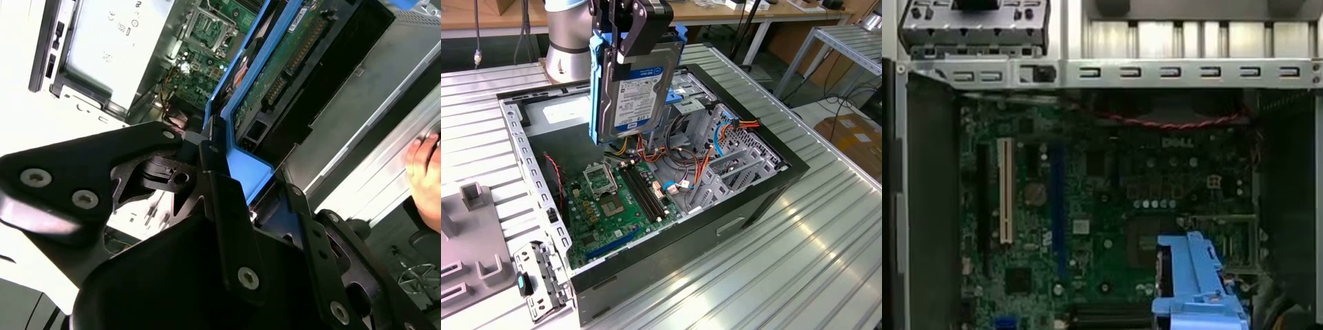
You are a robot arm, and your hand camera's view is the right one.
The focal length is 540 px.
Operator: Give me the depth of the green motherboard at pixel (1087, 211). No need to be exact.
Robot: approx. 454 millimetres
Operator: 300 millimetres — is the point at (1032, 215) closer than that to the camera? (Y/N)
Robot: N
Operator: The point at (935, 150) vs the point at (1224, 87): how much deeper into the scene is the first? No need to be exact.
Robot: approx. 110 millimetres
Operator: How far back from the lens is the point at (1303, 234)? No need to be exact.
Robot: approx. 329 millimetres
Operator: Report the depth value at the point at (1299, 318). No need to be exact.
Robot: approx. 453 millimetres
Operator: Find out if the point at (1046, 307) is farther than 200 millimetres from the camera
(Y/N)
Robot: Y
